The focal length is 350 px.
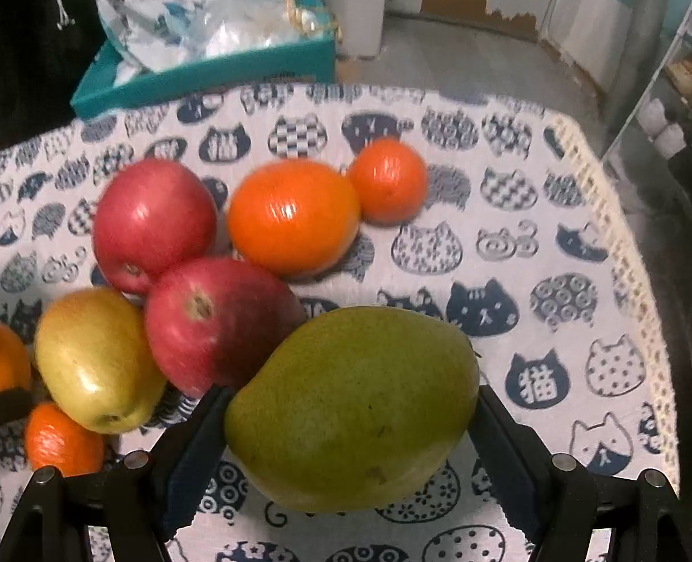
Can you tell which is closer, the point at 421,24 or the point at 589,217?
the point at 589,217

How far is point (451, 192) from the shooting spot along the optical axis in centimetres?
22.0

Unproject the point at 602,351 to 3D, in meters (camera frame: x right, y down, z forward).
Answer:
(0.145, 0.038, 0.158)

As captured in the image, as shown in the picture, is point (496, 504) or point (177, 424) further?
point (496, 504)

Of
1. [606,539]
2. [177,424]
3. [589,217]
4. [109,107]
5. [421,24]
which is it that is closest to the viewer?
[177,424]

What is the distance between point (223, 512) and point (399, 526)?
3.34 inches

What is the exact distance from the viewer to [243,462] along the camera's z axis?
9.0 cm

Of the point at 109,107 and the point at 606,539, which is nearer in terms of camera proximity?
the point at 606,539

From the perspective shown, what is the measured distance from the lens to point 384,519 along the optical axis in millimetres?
137

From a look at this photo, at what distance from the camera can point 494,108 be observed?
0.758ft

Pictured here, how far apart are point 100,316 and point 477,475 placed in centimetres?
18.8

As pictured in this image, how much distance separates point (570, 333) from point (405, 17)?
1.526 m

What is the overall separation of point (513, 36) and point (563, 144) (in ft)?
4.963

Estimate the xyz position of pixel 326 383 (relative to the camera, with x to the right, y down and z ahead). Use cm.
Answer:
(-0.5, 2.5, 8.4)

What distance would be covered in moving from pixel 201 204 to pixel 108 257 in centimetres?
5.6

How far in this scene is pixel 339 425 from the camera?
0.259 ft

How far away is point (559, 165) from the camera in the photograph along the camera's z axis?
21.6 cm

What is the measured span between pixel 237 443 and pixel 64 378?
3.51 inches

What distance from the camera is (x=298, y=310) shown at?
0.150 meters

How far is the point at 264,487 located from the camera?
8.9cm

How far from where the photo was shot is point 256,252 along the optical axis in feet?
0.524

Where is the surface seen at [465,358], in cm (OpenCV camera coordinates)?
(3.4, 2.2, 9.5)

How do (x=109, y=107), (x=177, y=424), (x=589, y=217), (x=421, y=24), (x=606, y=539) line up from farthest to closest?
1. (x=421, y=24)
2. (x=109, y=107)
3. (x=589, y=217)
4. (x=606, y=539)
5. (x=177, y=424)
